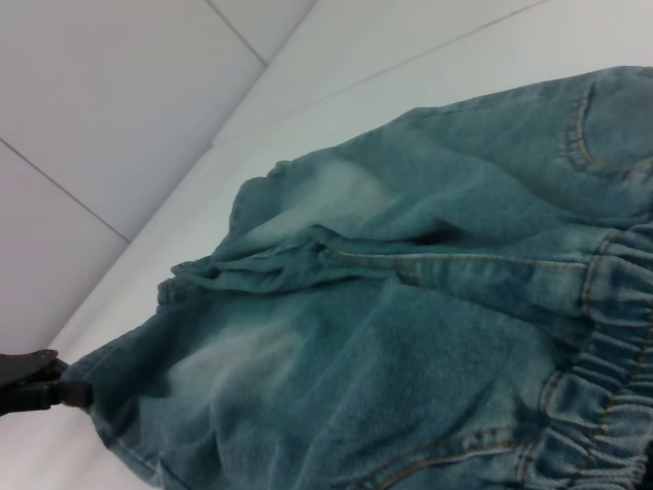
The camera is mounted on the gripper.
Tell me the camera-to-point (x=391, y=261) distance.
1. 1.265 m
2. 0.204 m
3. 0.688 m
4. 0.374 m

4.

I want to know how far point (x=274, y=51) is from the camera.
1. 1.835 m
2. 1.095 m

2.

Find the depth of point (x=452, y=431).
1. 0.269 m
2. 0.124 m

1.

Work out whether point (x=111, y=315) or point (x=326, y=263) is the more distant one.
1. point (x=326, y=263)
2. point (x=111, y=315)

2.

